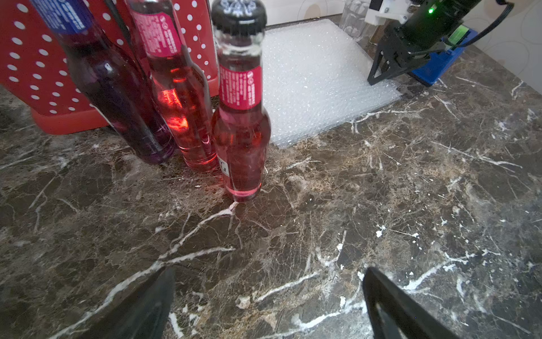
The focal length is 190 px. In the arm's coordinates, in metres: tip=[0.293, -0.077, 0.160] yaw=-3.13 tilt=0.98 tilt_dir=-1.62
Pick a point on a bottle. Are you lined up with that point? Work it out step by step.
Bottle: at (108, 78)
Where the gripper would land, going straight down: (257, 279)
Gap right in the picture ~ -0.142 m
Gap up in the picture ~ 0.149 m
Picture right, in the arm's axes = (cos(yaw), sin(yaw)) = (cos(-3.13), sin(-3.13)) = (-1.000, -0.012)
Picture up, in the arm's axes = (-sin(yaw), cos(yaw)) = (0.012, -1.000)
Move = gap right * picture right + gap up * picture up = -0.142 * (-1.000, -0.012) + 0.149 * (0.012, -1.000) = (0.144, -0.147) m
New position = tip + move = (0.293, -0.077) + (0.144, -0.147) = (0.437, -0.224) m
Distance to move = sqrt(0.144**2 + (-0.147)**2) = 0.206 m
Lined up (within 0.02 m)? 0.206 >= 0.02, so no
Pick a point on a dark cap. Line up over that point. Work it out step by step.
Dark cap: at (240, 17)
Where the gripper would land, going straight down: (257, 279)
Gap right in the picture ~ -0.018 m
Gap up in the picture ~ 0.099 m
Picture right, in the arm's axes = (cos(yaw), sin(yaw)) = (cos(-3.13), sin(-3.13)) = (-1.000, -0.012)
Picture up, in the arm's axes = (-sin(yaw), cos(yaw)) = (0.012, -1.000)
Move = gap right * picture right + gap up * picture up = -0.018 * (-1.000, -0.012) + 0.099 * (0.012, -1.000) = (0.019, -0.099) m
New position = tip + move = (0.293, -0.077) + (0.019, -0.099) = (0.312, -0.176) m
Distance to move = sqrt(0.019**2 + (-0.099)**2) = 0.101 m
Lined up already (within 0.02 m)? 0.101 >= 0.02, so no
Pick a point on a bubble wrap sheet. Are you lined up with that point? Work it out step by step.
Bubble wrap sheet: at (319, 92)
Where the gripper would land, going straight down: (257, 279)
Gap right in the picture ~ 0.116 m
Gap up in the picture ~ 0.307 m
Picture right, in the arm's axes = (cos(yaw), sin(yaw)) = (cos(-3.13), sin(-3.13)) = (-1.000, -0.012)
Picture up, in the arm's axes = (-sin(yaw), cos(yaw)) = (0.012, -1.000)
Move = gap right * picture right + gap up * picture up = 0.116 * (-1.000, -0.012) + 0.307 * (0.012, -1.000) = (-0.112, -0.308) m
New position = tip + move = (0.293, -0.077) + (-0.112, -0.308) = (0.181, -0.385) m
Distance to move = sqrt((-0.112)**2 + (-0.308)**2) = 0.328 m
Lined up (within 0.02 m)? 0.328 >= 0.02, so no
